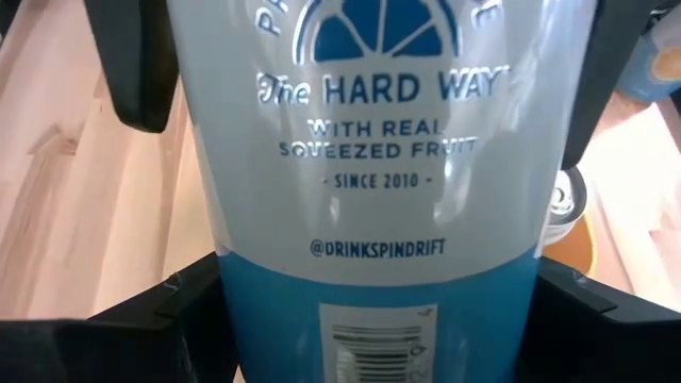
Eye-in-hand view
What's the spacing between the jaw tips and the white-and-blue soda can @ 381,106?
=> The white-and-blue soda can @ 381,106 is 2.8 in away.
